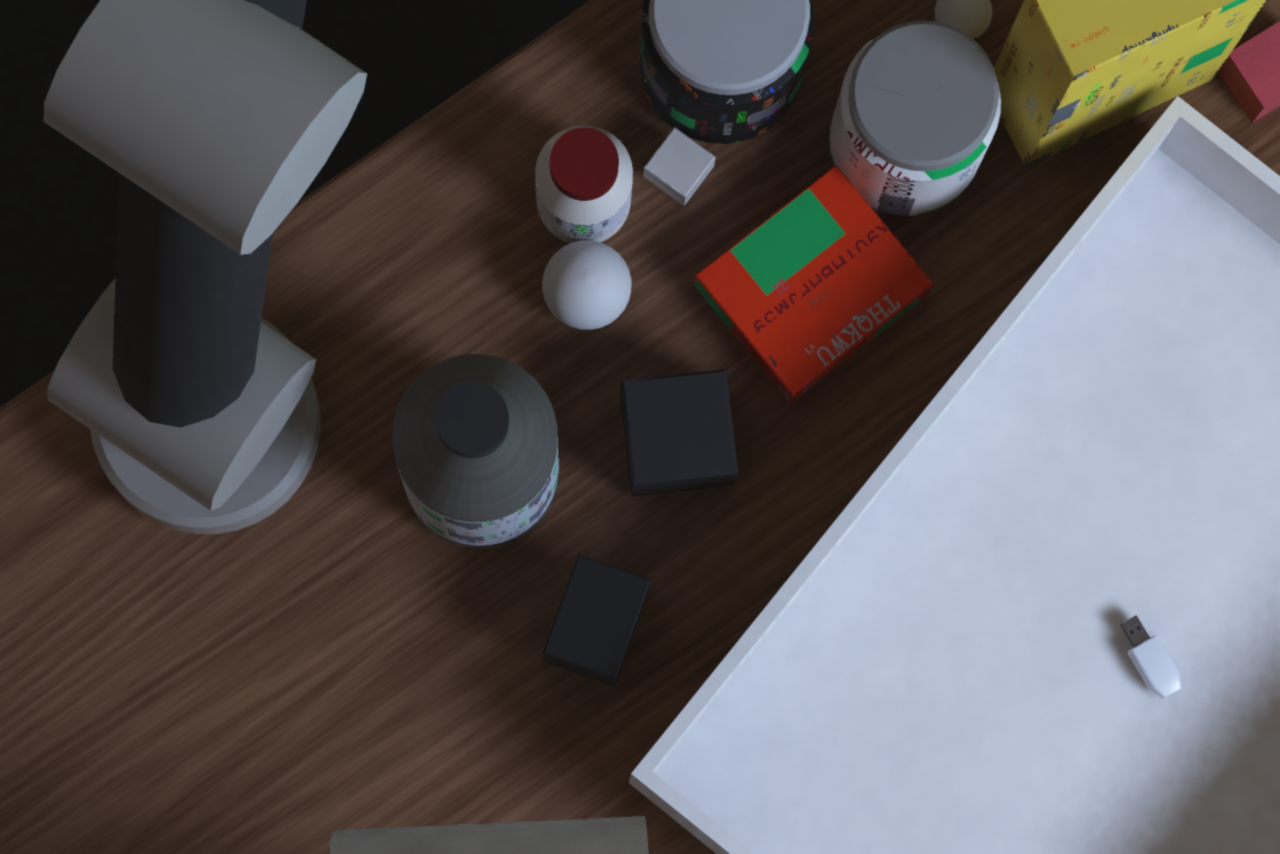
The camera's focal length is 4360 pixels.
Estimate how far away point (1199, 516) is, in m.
1.954
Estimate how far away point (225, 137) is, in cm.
147.1
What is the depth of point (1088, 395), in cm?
196.0
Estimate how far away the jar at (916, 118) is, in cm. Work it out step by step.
Actual size ~ 6.9 cm
Edge pixels: (842, 84), (985, 150)
Size in the image = sqrt((985 - 842)**2 + (150 - 84)**2) = 157 px
Distance from the camera = focal length * actual size / size in the image = 4360 * 6.9 / 157 = 191.6 cm
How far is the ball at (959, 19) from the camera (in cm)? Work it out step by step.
Actual size ~ 2.4 cm
Edge pixels: (936, 19), (990, 19)
Size in the image = 990 - 936 = 54 px
Distance from the camera = focal length * actual size / size in the image = 4360 * 2.4 / 54 = 193.8 cm
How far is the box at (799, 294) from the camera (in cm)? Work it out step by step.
Actual size ~ 8.3 cm
Edge pixels: (740, 341), (885, 226)
Size in the image = sqrt((885 - 740)**2 + (341 - 226)**2) = 185 px
Distance from the camera = focal length * actual size / size in the image = 4360 * 8.3 / 185 = 195.6 cm
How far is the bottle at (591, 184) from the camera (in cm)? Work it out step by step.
Actual size ~ 4.1 cm
Edge pixels: (536, 184), (631, 184)
Size in the image = 631 - 536 = 95 px
Distance from the camera = focal length * actual size / size in the image = 4360 * 4.1 / 95 = 188.2 cm
